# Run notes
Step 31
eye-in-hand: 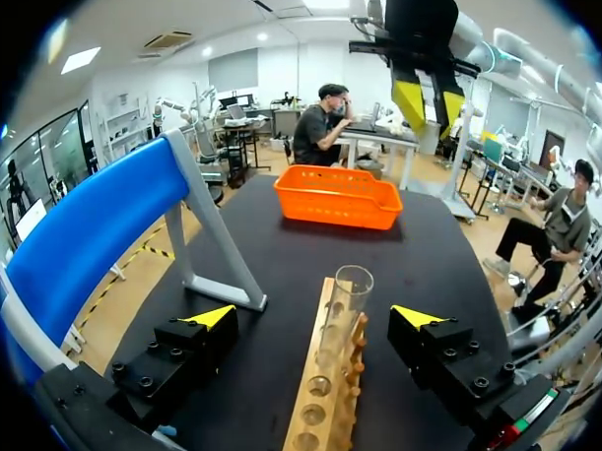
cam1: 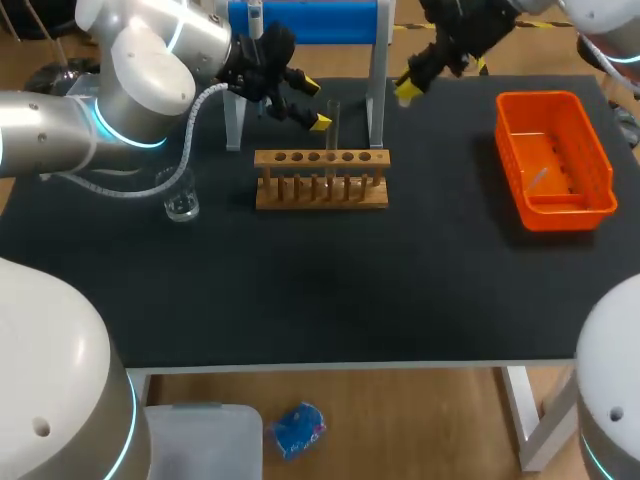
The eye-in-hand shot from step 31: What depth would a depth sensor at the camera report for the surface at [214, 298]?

32.4 centimetres

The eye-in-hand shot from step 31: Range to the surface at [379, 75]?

374.1 centimetres

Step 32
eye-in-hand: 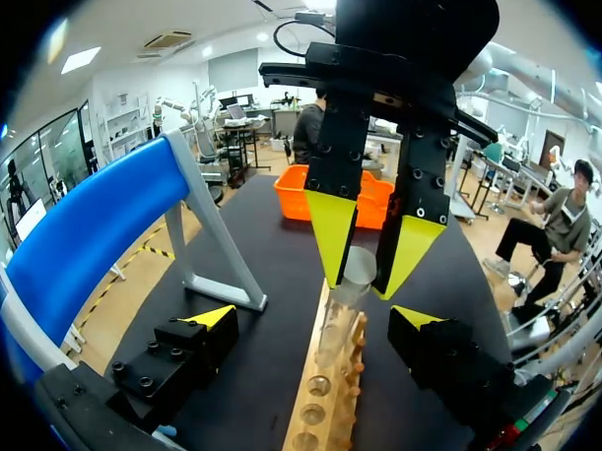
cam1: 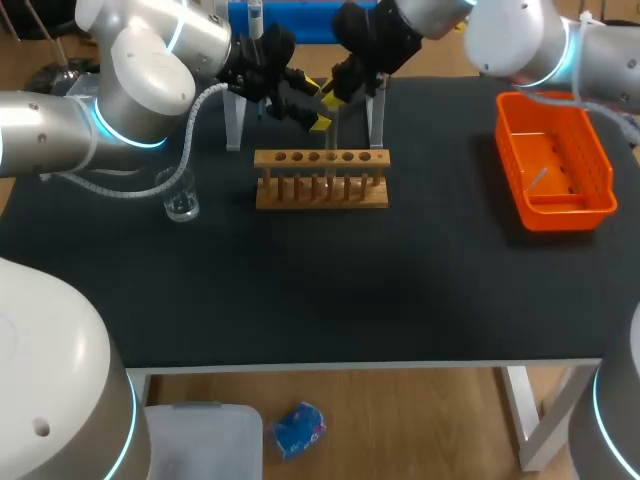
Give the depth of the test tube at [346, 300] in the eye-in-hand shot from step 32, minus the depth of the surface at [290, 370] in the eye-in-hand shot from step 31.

-13.5 centimetres

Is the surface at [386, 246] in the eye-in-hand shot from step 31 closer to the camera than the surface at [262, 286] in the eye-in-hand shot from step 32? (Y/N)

N

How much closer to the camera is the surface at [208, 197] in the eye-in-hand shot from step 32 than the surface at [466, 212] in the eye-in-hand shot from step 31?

157.6 centimetres

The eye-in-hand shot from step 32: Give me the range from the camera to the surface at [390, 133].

154.8 centimetres

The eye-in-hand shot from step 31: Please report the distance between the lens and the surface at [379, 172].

226.8 centimetres

